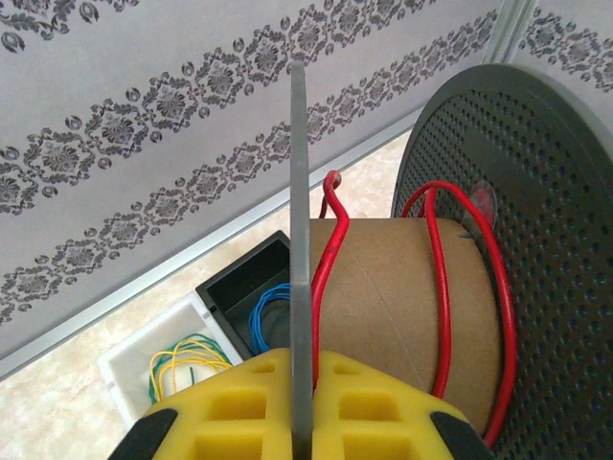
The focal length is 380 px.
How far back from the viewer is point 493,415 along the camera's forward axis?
0.365ft

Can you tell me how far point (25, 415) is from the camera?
1.431ft

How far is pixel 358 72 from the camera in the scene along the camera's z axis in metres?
0.53

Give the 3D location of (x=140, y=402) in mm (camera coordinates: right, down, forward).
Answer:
(-167, 178, 391)

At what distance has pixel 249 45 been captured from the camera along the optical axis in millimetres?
399

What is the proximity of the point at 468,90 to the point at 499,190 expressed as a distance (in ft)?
0.14

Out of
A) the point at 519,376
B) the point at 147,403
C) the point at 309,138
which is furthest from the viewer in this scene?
the point at 309,138

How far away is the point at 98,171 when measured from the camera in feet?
1.30

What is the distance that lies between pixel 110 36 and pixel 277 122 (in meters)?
0.23

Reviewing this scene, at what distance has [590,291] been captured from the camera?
0.267 ft

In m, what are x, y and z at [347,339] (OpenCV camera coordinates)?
(0.014, 0.032, 0.112)

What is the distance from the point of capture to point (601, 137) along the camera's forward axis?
7.8cm

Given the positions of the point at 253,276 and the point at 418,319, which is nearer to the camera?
the point at 418,319

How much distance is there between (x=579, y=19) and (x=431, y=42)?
0.724 ft

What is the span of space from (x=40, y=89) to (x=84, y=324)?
0.32 metres

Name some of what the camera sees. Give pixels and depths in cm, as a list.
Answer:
- spool (383, 287): 11.5 cm

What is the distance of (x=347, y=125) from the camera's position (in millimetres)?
595
